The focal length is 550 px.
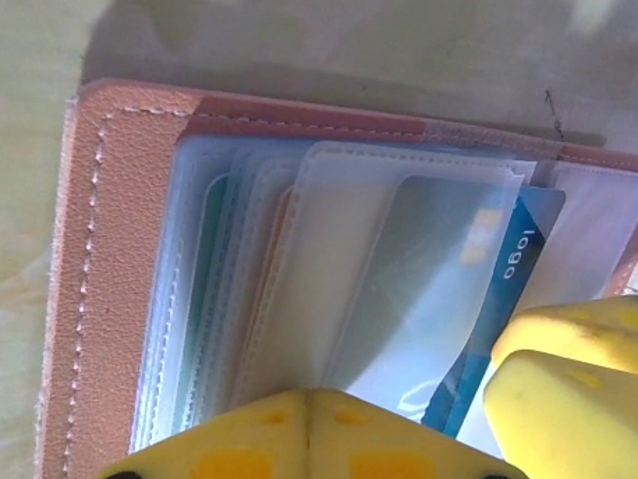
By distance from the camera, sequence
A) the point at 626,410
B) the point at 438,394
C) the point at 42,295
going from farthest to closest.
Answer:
the point at 438,394, the point at 626,410, the point at 42,295

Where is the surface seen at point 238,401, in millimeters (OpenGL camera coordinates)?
(-13, -26, -88)

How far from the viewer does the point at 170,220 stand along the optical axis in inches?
2.78

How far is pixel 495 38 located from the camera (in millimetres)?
100

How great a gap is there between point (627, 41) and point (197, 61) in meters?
0.110

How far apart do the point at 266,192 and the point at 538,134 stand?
79 millimetres

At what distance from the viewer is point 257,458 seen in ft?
0.228

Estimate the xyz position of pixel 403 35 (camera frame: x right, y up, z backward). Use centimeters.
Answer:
(1.4, 3.3, -8.7)

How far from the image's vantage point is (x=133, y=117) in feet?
0.206

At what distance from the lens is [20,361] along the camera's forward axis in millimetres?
73

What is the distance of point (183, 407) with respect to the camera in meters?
0.085

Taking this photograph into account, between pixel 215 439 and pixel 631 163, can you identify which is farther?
pixel 631 163

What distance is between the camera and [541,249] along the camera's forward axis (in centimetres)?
12.1

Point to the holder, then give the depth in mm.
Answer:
[114,297], 72 mm

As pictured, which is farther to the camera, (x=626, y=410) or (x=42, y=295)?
(x=626, y=410)

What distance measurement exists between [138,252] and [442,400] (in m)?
0.080

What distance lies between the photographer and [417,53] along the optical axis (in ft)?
0.296
